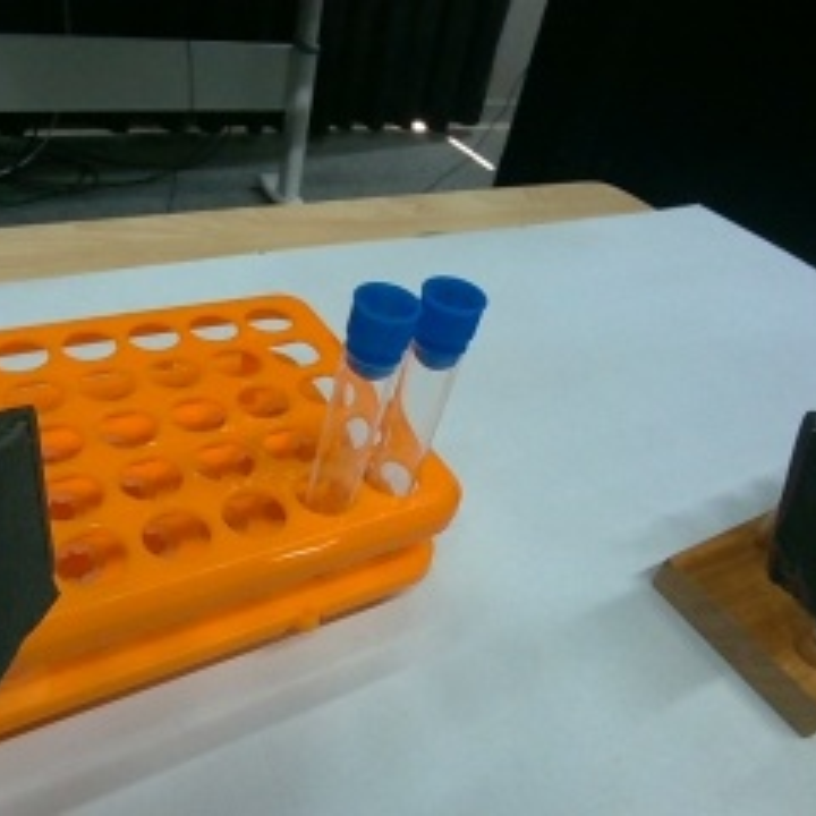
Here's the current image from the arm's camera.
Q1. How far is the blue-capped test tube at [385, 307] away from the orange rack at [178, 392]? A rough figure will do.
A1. The distance is about 9 cm.

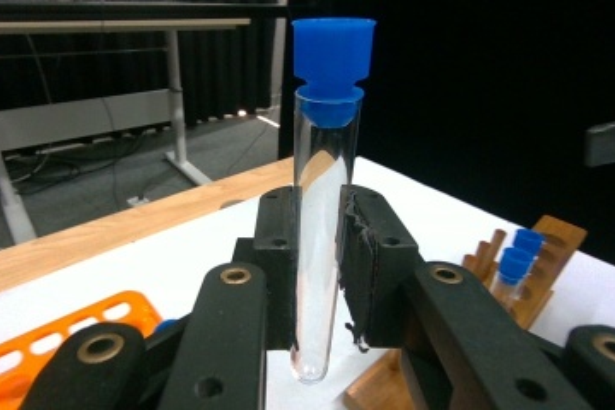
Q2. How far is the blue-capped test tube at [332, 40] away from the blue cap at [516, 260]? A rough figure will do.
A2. The distance is about 21 cm.

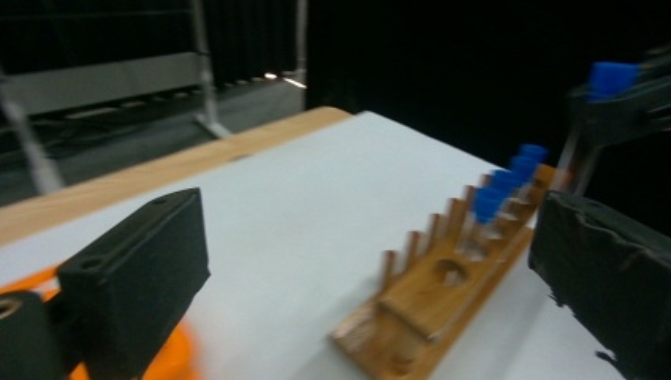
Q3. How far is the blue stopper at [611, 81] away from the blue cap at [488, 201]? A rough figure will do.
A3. The distance is about 9 cm.

